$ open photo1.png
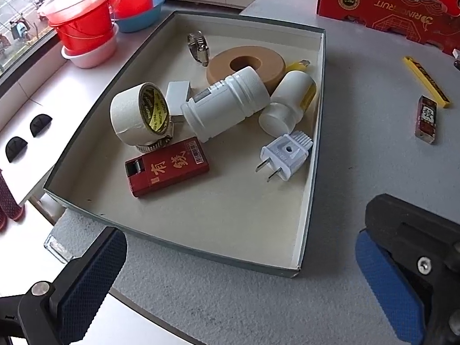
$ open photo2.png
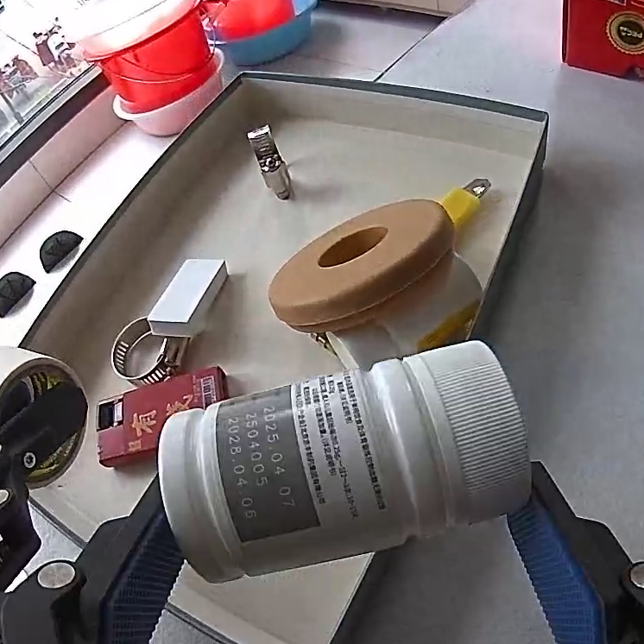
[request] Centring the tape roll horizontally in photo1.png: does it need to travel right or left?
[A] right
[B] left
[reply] A
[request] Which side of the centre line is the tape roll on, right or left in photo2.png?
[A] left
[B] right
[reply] A
